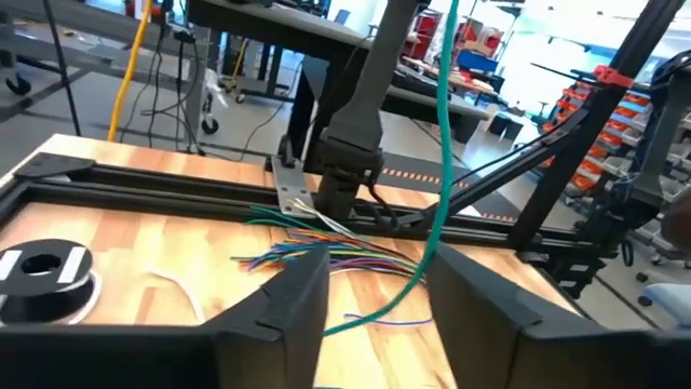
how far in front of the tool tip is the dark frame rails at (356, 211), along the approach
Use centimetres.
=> About 41.3cm.
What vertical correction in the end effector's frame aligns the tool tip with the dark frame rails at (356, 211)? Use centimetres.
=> Down 15.2cm.
